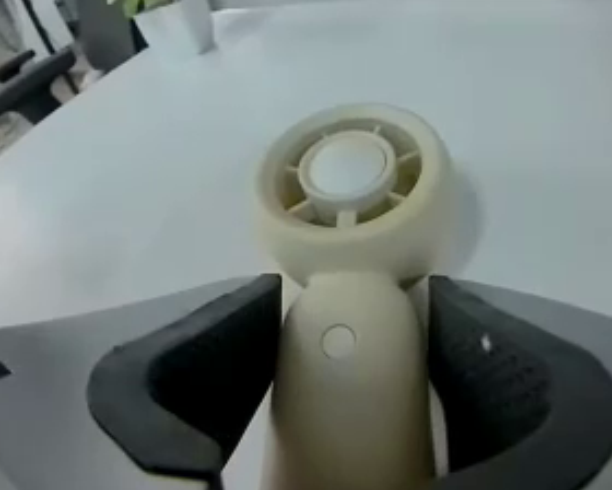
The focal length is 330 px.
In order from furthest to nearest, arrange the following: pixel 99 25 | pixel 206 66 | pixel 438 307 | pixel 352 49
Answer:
pixel 99 25, pixel 206 66, pixel 352 49, pixel 438 307

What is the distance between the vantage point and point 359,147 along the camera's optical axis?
0.106 meters

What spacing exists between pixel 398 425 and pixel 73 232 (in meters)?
0.211

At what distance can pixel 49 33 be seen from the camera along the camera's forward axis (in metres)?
2.520

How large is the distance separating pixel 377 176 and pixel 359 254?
0.082 feet

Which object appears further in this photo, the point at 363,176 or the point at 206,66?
the point at 206,66

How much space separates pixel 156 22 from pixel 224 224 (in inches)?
10.85

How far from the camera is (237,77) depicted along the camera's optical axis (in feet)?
0.867

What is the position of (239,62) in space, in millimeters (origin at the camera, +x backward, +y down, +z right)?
(-285, -171, -70)

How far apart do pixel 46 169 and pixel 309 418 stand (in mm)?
302

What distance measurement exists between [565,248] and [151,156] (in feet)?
0.818

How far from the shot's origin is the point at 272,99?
228mm

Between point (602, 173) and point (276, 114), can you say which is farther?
point (276, 114)

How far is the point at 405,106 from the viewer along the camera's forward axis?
18.3 cm

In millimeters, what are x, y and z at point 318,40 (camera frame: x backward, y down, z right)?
(-271, -190, 8)

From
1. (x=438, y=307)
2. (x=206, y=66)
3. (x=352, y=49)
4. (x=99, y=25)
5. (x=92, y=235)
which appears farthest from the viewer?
(x=99, y=25)

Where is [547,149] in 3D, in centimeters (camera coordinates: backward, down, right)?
(-13.5, -3.9, 12.0)

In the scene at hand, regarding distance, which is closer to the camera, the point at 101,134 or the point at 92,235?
the point at 92,235

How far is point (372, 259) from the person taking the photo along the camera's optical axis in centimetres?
9.9

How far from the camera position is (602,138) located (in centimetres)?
12.5

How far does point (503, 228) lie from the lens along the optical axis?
0.406 ft

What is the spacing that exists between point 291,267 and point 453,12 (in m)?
0.295

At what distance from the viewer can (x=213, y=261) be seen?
15.9 cm
